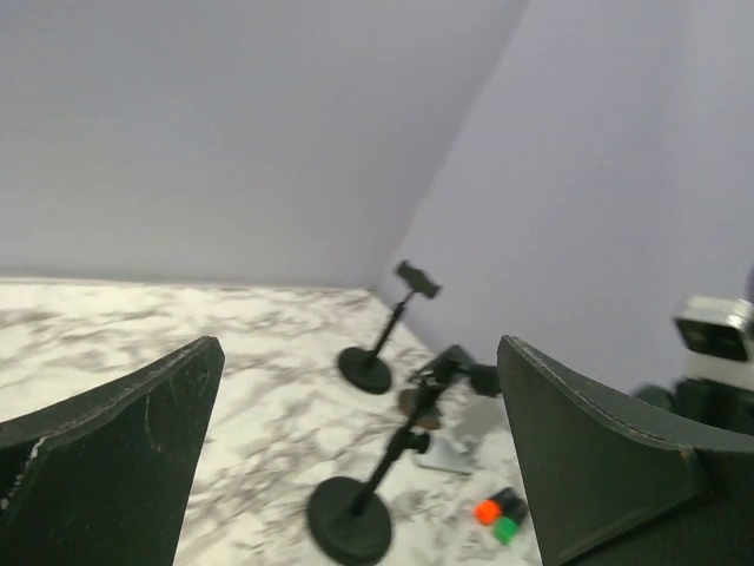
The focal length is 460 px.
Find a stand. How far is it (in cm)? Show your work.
Location: (362, 368)
Edges: (355, 386), (427, 276)
Span in the image = √((427 − 355)² + (386 − 276)²) = 131 px
True span ≈ 22.7 cm
Distance from the camera = focal length × true span / span in the image = 460 × 22.7 / 131 = 79.7 cm
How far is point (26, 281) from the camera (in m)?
0.646
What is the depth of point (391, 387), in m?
0.832
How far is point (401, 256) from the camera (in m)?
1.141
